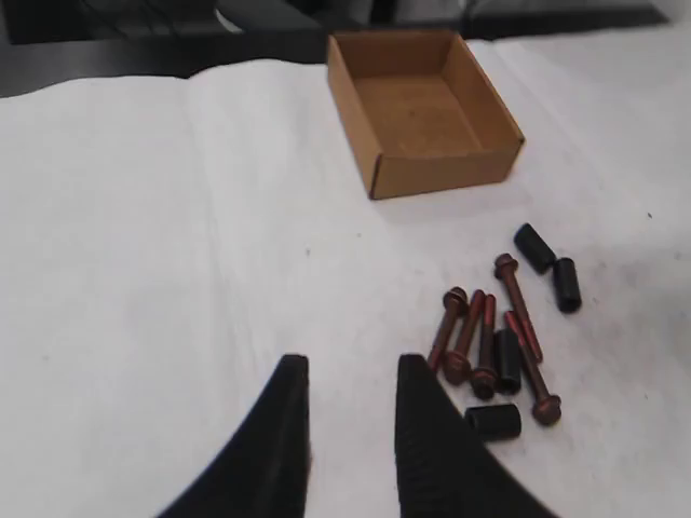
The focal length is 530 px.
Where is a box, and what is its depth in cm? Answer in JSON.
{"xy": [444, 169], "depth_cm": 42.0}
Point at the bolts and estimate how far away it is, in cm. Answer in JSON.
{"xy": [486, 335], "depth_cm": 34.5}
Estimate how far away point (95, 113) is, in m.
0.433
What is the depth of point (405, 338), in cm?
34.9
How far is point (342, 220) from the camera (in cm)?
41.0
